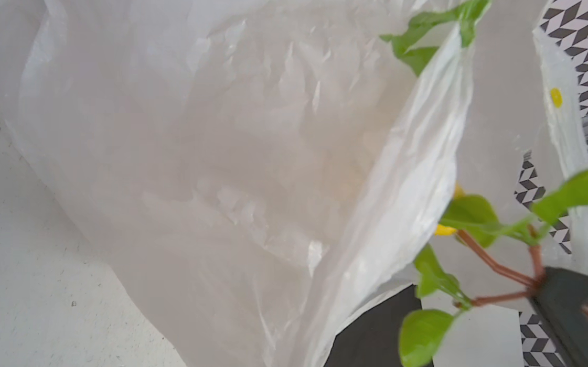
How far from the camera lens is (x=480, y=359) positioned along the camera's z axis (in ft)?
1.933

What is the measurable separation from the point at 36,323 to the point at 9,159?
113 mm

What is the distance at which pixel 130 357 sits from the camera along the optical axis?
255 mm

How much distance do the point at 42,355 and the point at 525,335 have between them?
2.862 ft

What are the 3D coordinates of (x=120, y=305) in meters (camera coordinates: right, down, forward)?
(-0.137, 0.091, 0.261)

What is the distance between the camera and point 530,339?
75.6 cm

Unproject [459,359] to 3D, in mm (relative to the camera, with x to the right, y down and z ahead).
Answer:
(252, 255, 551)

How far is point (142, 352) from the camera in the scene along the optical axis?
0.261 meters

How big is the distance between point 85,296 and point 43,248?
1.75 inches

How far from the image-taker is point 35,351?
0.713 ft

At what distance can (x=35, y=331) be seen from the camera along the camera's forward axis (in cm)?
22.1

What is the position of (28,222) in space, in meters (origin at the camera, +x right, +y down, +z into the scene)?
(-0.192, 0.027, 0.237)

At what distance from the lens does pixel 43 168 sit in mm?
251

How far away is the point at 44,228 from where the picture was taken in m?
0.242

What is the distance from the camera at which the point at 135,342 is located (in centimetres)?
26.0
